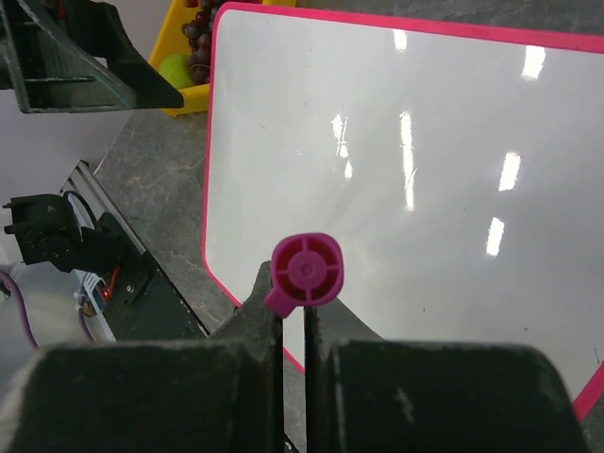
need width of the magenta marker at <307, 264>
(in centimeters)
1.7 cm
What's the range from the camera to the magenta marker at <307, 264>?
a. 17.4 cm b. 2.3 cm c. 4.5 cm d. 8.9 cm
d.
